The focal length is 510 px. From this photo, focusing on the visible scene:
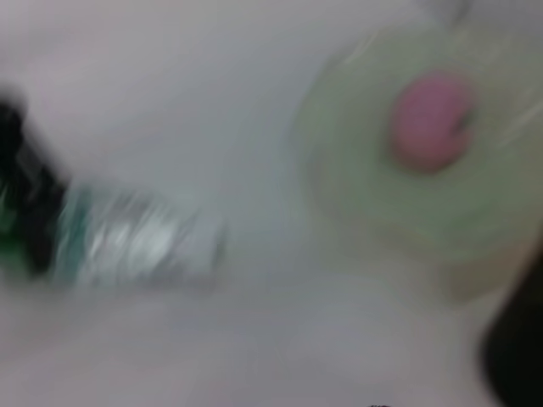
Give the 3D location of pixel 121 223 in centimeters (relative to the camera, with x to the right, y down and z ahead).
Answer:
(-9.3, 1.1, 30.9)

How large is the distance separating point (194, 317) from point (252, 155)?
14.2 cm

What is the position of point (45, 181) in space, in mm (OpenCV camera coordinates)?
(-136, -14, 305)

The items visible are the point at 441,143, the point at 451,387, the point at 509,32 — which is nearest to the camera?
the point at 451,387

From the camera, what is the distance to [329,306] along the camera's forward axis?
1.046ft

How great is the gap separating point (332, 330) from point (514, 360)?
0.326 feet

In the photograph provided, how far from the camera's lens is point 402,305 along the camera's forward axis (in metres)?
0.319

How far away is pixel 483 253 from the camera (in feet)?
1.116

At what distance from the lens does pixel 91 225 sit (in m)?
0.306

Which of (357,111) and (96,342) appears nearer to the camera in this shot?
(96,342)

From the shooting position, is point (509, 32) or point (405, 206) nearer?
point (405, 206)

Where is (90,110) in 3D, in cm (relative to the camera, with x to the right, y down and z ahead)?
(-15.8, -8.0, 43.8)

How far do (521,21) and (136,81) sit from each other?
1.157 feet

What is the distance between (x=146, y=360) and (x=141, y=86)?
0.836 feet

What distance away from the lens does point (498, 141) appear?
0.402m

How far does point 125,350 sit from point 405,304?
6.73 inches

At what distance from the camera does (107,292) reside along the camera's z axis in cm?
32.9

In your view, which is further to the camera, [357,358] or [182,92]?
[182,92]

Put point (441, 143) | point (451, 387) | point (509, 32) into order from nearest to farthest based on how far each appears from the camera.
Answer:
point (451, 387) < point (441, 143) < point (509, 32)

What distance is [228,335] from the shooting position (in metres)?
0.308

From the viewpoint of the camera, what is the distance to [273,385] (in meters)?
0.289

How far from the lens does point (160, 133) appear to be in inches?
16.53

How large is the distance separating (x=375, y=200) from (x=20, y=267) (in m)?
0.245
